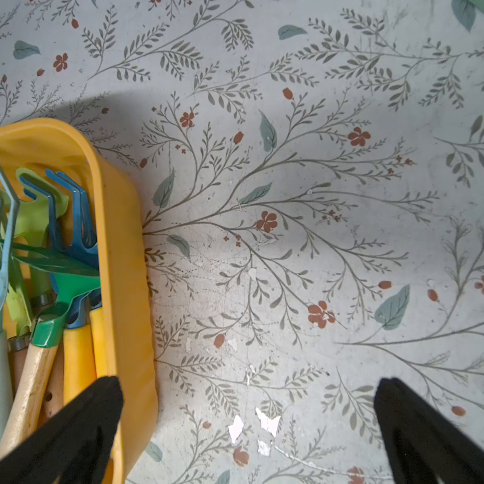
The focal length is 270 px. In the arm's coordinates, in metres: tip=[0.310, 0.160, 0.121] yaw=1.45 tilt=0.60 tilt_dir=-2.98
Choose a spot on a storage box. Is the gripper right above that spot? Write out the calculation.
Storage box: at (122, 251)
Where the gripper would land: (282, 326)
Gap right in the picture ≈ -0.107 m
Gap up in the picture ≈ 0.051 m
Picture right, in the arm's axes = (cos(yaw), sin(yaw)) = (cos(1.45), sin(1.45)) = (0.121, 0.993)
Picture up, in the arm's axes = (-sin(yaw), cos(yaw)) = (-0.993, 0.121)
Move = gap right × picture right + gap up × picture up = -0.107 × (0.121, 0.993) + 0.051 × (-0.993, 0.121) = (-0.064, -0.100) m
Goal = tip + move = (0.310, 0.160) + (-0.064, -0.100) = (0.246, 0.060) m
Distance to move = √((-0.064)² + (-0.100)²) = 0.119 m
Lined up (within 0.02 m)? 0.119 ≥ 0.02, so no
